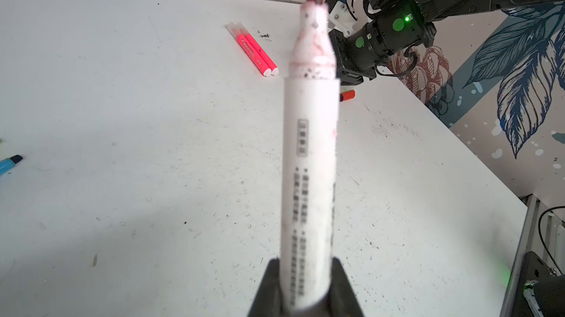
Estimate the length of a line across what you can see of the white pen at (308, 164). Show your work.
True size ≈ 1.4 cm
Opposite edges: (283, 164), (335, 165)
Apparent size = sqrt((335 - 283)^2 + (165 - 164)^2) = 52 px
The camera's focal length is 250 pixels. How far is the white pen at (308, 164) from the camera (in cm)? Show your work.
Depth = focal length * true size / apparent size = 250 * 1.4 / 52 = 6.7 cm
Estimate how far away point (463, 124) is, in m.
0.657
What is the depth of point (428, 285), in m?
0.312
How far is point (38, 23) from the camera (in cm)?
31.4
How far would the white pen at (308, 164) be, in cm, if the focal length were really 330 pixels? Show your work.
Depth = focal length * true size / apparent size = 330 * 1.4 / 52 = 8.9 cm
